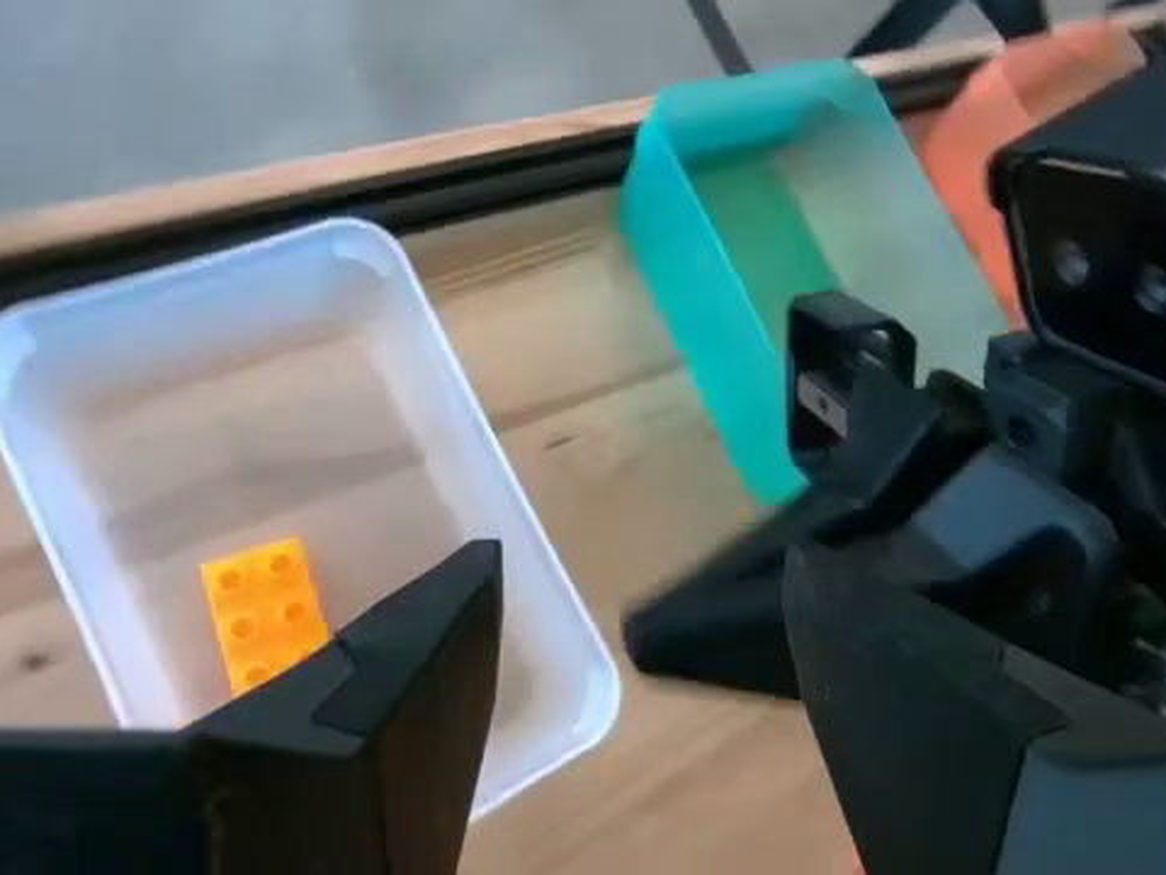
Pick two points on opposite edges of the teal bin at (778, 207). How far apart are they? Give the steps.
Real span: about 13.8 cm
Opposite edges: (668, 327), (926, 181)
Span in the image = sqrt((926 - 668)^2 + (327 - 181)^2) = 296 px
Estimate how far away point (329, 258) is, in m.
0.27
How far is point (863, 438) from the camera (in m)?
0.18
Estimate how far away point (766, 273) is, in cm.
39.9
